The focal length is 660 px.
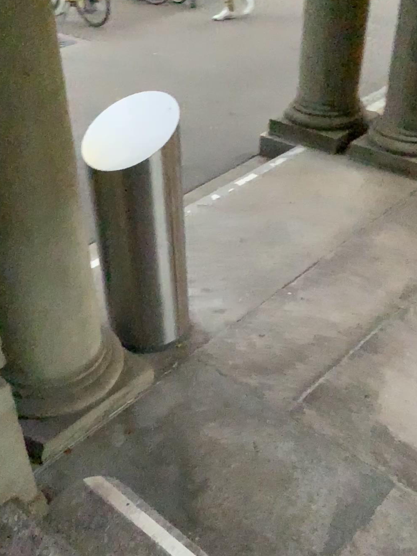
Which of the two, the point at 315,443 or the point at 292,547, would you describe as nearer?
the point at 292,547

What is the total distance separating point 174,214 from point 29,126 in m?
0.83

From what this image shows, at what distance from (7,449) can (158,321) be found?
3.50 feet

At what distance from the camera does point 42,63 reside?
1904 mm

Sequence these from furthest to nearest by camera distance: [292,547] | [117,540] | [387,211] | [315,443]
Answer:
[387,211] > [315,443] > [292,547] > [117,540]

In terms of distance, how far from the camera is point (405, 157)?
4328 millimetres

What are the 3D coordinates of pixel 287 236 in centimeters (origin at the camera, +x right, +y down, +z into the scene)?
(44, -23, 375)

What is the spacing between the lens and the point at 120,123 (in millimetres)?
2543

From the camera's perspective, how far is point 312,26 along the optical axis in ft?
14.6

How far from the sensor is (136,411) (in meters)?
2.65

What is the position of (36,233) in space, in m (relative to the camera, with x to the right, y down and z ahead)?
(-0.56, -0.14, 2.14)

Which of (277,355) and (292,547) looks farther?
(277,355)

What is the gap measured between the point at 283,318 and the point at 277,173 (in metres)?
1.54

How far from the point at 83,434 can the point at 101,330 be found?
401mm

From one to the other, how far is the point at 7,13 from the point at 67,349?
1169 mm

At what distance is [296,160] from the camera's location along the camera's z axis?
14.9ft

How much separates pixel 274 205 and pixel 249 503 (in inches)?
84.9

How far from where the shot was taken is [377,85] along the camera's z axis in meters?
4.26

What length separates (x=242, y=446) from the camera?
8.21ft

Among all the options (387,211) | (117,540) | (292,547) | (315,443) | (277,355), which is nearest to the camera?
(117,540)

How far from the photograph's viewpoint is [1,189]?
6.59ft

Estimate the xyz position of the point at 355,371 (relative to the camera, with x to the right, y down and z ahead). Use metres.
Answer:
(0.63, 0.40, 2.83)

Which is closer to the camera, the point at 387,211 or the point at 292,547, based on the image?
the point at 292,547
